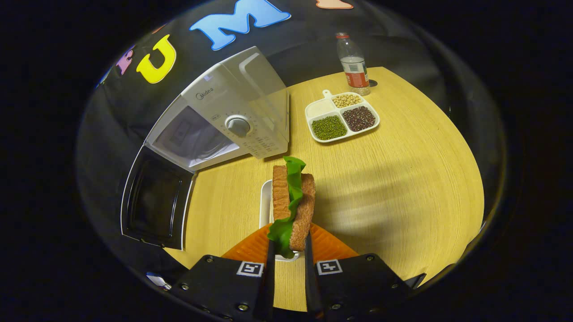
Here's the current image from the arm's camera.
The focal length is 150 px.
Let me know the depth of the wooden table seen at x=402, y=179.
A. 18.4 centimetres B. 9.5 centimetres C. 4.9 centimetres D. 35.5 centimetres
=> A.
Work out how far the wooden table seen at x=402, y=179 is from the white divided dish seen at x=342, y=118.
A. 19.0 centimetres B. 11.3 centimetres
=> A.
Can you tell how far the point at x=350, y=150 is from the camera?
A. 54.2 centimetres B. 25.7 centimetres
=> B.
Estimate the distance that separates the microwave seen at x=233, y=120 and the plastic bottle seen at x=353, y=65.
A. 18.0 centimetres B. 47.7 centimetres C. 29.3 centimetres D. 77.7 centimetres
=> C.
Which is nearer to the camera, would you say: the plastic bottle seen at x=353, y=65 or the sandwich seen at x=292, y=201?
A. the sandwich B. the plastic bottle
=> A.
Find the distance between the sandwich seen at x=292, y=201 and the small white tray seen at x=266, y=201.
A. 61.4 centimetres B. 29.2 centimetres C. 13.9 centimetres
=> C.
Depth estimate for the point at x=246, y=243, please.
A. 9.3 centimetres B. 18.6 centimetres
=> A.
